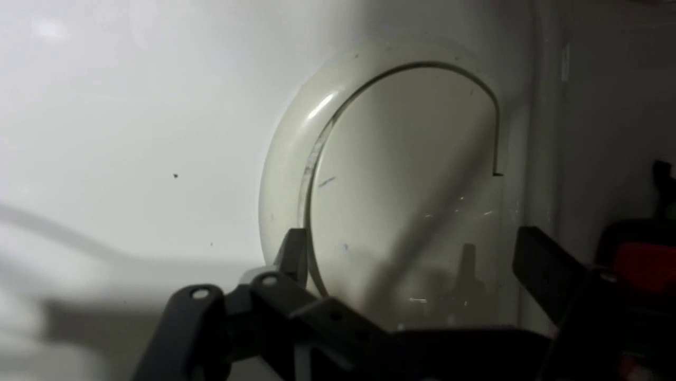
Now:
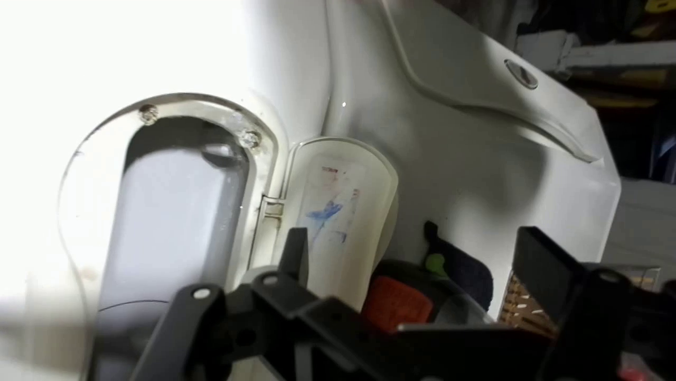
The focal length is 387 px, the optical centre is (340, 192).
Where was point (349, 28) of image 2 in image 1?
out of view
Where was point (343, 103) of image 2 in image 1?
[546, 37]
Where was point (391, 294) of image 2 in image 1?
[654, 260]
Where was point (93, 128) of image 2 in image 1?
[316, 136]
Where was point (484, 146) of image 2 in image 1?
out of view
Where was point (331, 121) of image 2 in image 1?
[537, 63]
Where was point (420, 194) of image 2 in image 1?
[643, 130]
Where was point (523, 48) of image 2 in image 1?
out of view
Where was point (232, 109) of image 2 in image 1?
[445, 74]
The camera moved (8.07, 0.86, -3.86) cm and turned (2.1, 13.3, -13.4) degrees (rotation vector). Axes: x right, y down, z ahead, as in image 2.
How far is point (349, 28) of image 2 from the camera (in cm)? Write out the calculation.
In image 1: out of view, so can't triangulate
Depth by eye ≈ 31.5 cm
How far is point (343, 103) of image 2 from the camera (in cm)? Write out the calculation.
In image 1: (546, 37)
Lens distortion: small
With the camera's turn undone = (546, 37) rotated by (-2.1, -13.3, 13.4) degrees = (465, 103)
Parallax in x = 465 - 343 = 122 px
Pixels from centre = 465 - 340 = 125 px
Depth = (focal length · move right - pixels from centre · move ahead) / parallax = (387 · 8.07 - 125 · (-3.86)) / 122 = (3123.09 - (-482.5)) / 122 = 3605.59 / 122 = 29.6 cm
